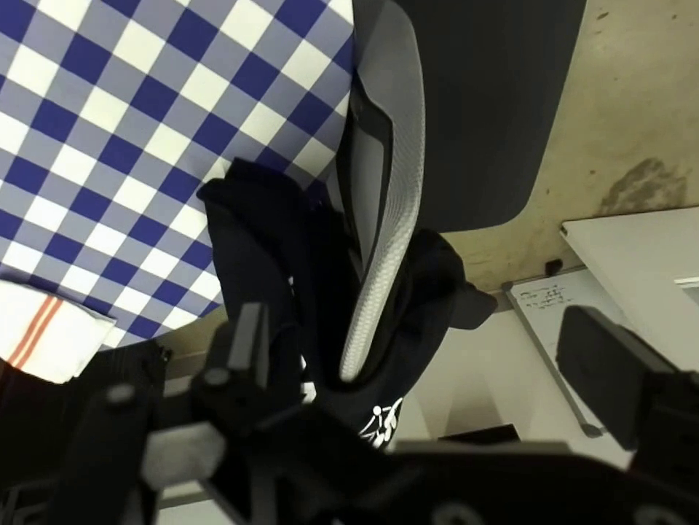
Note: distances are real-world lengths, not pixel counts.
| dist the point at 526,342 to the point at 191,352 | 1.12 meters |
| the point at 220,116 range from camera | 0.49 meters |
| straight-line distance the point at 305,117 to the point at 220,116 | 0.08 meters |
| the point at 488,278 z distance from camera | 1.95 meters |
